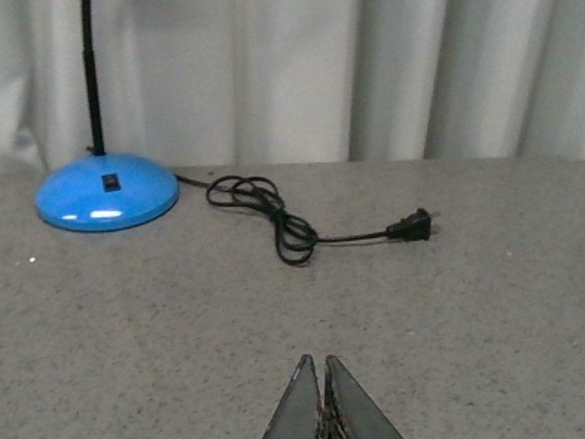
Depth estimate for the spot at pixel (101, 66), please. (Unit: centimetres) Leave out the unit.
59.3
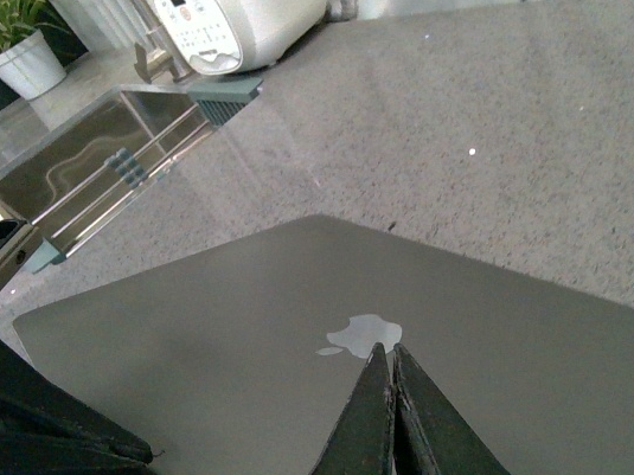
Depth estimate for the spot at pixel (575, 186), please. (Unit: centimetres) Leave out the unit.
28.9
